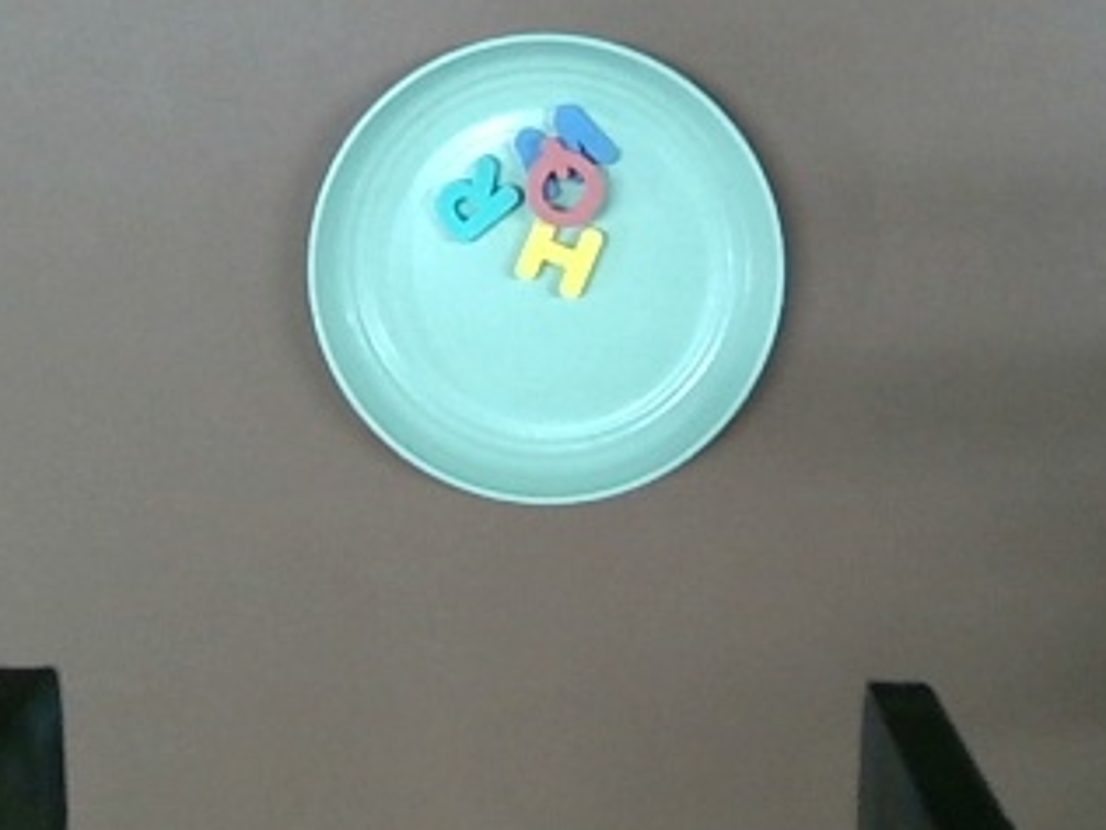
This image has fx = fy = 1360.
Let's figure out how wide the pale mint green plate near x=544, y=397 is. Answer in a sentence. -> The real width of the pale mint green plate near x=544, y=397 is roughly 199 millimeters.
Estimate the distance between the camera and the pale mint green plate near x=544, y=397. Answer in a sentence. -> The pale mint green plate near x=544, y=397 is at a depth of 597 millimeters.
